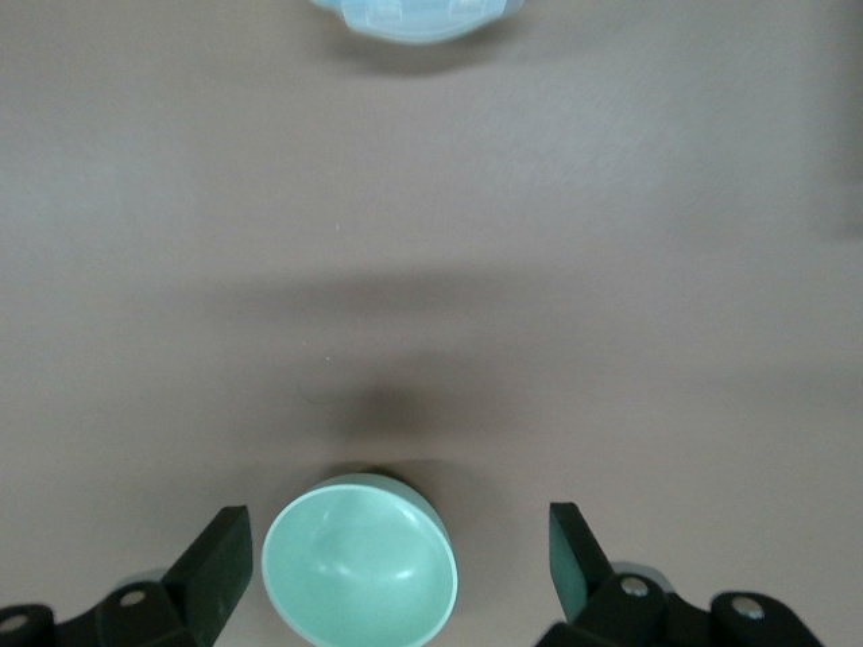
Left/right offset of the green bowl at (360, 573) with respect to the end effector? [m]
0.044 meters left.

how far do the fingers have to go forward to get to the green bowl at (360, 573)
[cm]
Around 21.5 centimeters.

